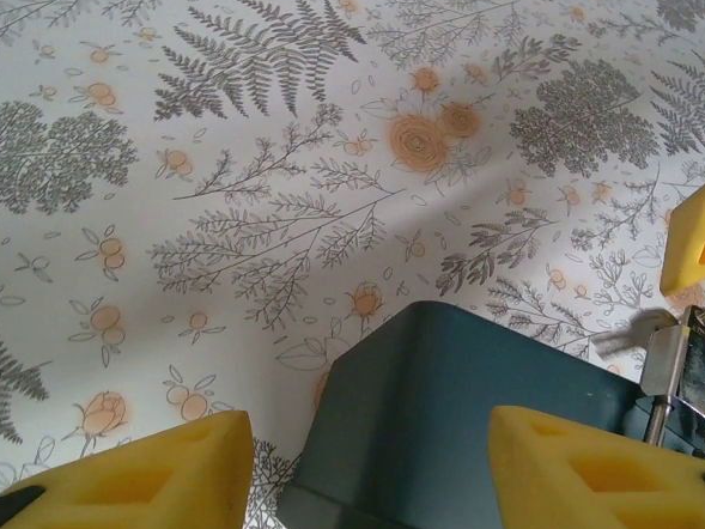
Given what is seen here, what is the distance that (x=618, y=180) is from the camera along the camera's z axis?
351 mm

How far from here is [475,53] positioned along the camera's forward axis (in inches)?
14.05

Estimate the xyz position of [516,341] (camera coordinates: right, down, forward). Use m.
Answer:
(0.049, 0.023, 0.139)

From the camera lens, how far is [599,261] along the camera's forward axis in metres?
0.32

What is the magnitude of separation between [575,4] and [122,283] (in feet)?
1.44

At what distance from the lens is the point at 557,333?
0.29 meters

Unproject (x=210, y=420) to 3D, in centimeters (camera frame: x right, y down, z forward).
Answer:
(-2.6, 2.9, 8.6)

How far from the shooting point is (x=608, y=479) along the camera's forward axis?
0.233ft

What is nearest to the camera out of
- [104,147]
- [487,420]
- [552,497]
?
[552,497]

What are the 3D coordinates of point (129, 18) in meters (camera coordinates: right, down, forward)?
(-0.138, -0.153, 0.287)

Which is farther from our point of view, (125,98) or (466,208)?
(466,208)

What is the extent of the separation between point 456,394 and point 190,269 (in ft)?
0.55

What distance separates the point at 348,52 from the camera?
0.32 metres

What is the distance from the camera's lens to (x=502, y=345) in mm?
138

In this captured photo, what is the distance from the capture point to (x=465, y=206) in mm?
305

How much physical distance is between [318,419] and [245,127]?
0.17 meters

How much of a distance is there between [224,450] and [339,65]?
0.960 feet

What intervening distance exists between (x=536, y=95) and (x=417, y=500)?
13.18 inches

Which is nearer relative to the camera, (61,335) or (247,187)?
(61,335)

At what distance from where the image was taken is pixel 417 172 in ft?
1.00

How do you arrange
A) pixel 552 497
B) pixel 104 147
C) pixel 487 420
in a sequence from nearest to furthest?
pixel 552 497
pixel 487 420
pixel 104 147

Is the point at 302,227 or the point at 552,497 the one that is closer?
the point at 552,497

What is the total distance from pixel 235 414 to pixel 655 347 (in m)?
0.14
